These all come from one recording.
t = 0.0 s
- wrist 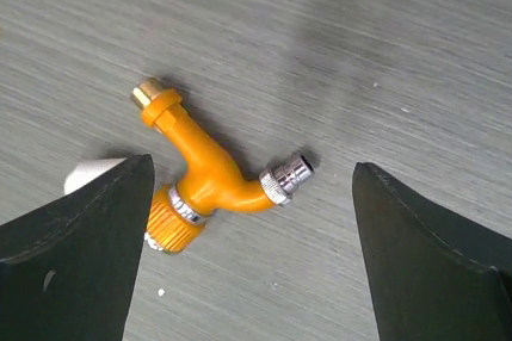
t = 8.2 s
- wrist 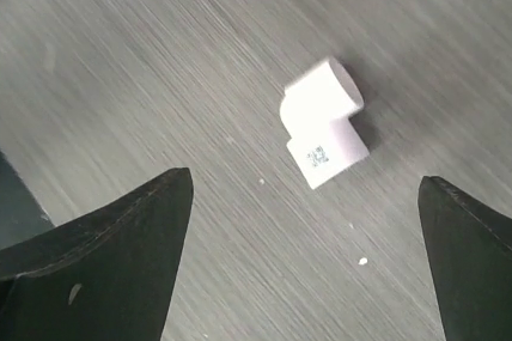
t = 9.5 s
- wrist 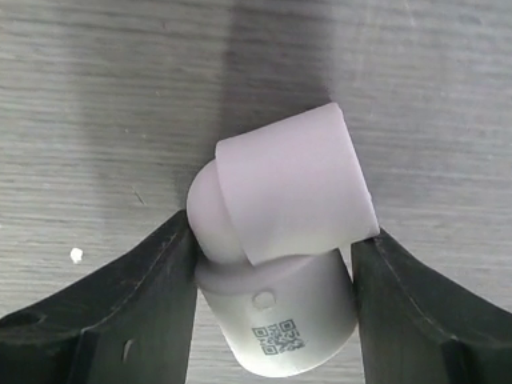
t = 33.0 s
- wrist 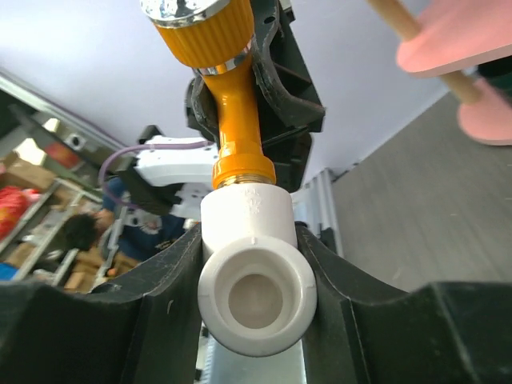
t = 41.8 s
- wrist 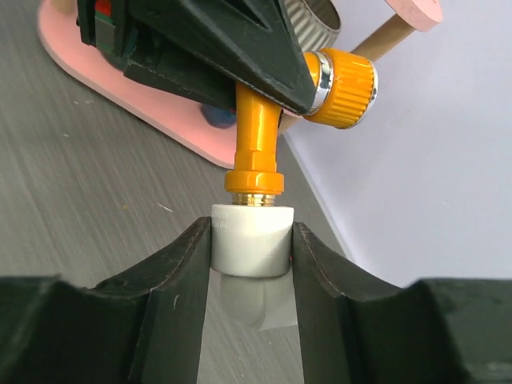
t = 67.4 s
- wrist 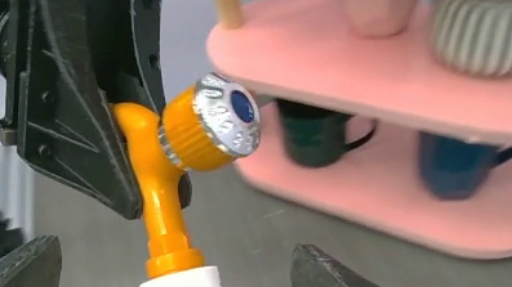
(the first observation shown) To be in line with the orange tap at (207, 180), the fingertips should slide twenty-eight millimetres left.
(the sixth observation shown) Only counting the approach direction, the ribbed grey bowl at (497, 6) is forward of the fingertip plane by two hundred eighty millimetres.
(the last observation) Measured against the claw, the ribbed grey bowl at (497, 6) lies right.
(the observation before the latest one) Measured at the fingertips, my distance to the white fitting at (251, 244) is twenty millimetres.
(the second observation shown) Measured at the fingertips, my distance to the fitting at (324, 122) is one hundred two millimetres.
